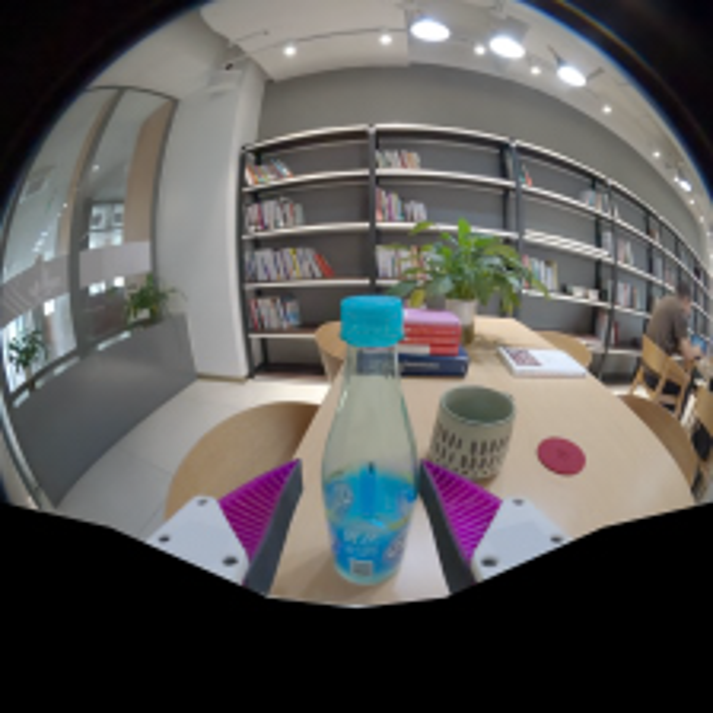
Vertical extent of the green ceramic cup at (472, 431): 8.9 centimeters
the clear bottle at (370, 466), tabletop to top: 22.4 centimeters
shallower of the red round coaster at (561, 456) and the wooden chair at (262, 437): the red round coaster
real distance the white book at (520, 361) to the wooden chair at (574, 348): 54.4 centimeters
